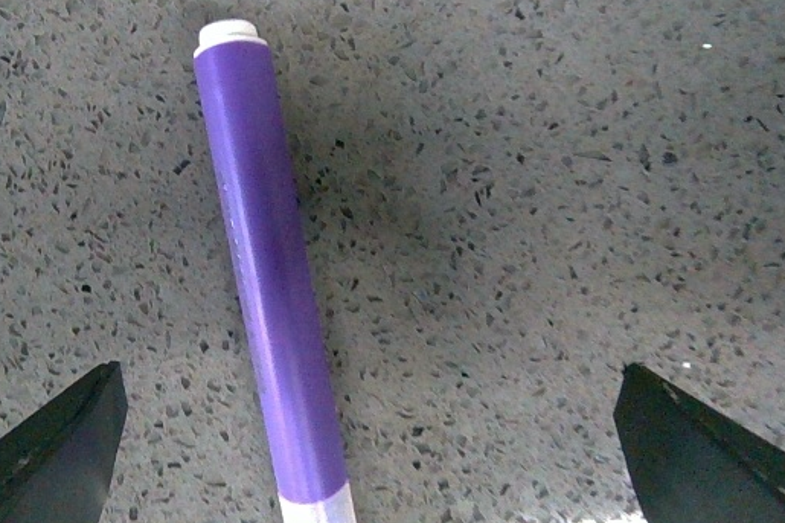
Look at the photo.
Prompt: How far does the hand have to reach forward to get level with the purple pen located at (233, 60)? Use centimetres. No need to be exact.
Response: Estimated 4 cm.

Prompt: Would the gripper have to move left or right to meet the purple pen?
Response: left

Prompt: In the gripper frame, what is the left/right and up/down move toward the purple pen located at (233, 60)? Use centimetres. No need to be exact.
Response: It's 2 cm to the left and 4 cm up.

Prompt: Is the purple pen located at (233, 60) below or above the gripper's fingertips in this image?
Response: The purple pen located at (233, 60) appears above the gripper's fingertips in the image.

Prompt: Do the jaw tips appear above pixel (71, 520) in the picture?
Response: Yes.

